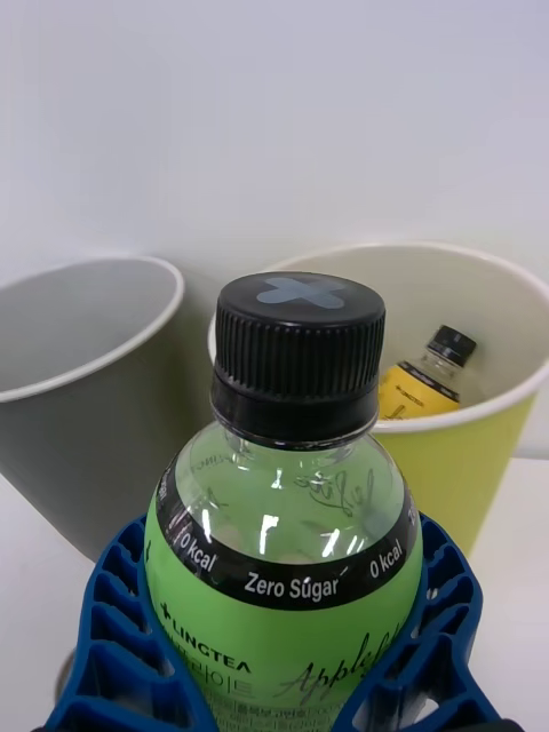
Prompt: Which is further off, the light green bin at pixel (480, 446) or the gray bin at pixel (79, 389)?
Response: The gray bin

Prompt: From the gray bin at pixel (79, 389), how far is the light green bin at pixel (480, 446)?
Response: About 23.0 centimeters

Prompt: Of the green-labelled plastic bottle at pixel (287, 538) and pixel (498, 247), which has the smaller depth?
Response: The green-labelled plastic bottle at pixel (287, 538)

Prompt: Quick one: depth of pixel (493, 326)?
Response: About 30.0 centimeters

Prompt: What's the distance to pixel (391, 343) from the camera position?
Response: About 37.4 centimeters

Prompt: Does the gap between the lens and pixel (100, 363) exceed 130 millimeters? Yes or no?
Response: Yes

